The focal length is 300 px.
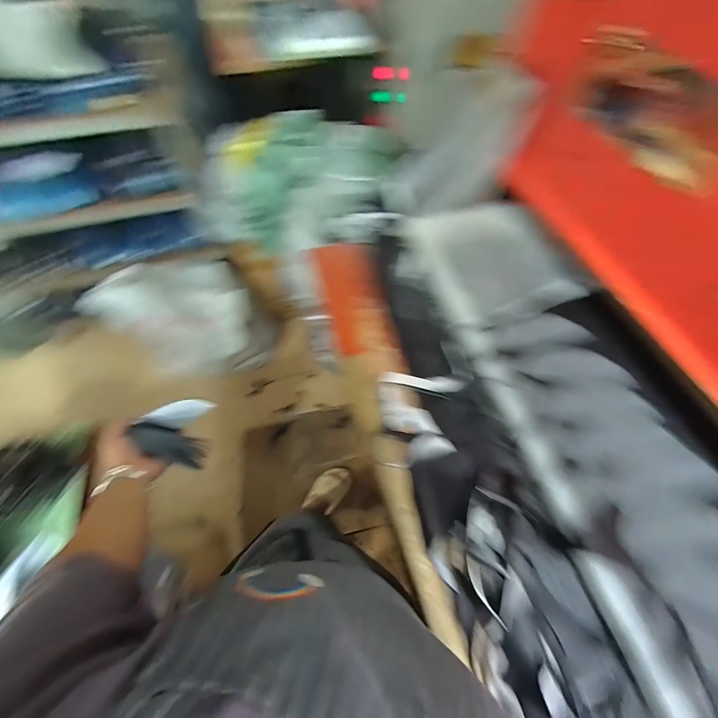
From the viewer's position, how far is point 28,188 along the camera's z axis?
3.366ft

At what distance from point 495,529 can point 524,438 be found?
0.141 metres

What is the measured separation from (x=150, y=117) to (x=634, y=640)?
5.641ft

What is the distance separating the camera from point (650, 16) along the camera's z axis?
438mm

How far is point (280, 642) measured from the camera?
0.607ft

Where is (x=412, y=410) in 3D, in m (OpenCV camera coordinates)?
(0.089, 0.085, 0.503)

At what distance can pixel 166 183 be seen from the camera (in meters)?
1.185

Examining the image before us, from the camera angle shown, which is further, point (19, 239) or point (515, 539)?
point (19, 239)

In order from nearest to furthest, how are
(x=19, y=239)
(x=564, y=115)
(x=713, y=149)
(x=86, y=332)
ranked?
(x=713, y=149), (x=564, y=115), (x=19, y=239), (x=86, y=332)

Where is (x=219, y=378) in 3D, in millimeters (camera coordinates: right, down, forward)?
(-705, 100, 1540)

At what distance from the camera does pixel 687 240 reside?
440 millimetres

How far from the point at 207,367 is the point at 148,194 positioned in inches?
29.88

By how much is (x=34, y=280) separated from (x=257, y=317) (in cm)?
99.9

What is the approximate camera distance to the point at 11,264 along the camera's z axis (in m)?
1.305

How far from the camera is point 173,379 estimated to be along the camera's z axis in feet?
4.960

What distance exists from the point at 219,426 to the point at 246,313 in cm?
61.8

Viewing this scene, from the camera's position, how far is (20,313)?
1500 millimetres

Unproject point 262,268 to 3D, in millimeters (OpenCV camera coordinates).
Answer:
(-457, -429, 1439)

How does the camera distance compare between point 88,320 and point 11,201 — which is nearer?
point 11,201

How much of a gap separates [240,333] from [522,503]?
53.73 inches

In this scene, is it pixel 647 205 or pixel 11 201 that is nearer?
pixel 647 205

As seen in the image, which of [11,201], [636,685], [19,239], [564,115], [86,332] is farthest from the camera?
[86,332]

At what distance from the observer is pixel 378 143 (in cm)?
95.0
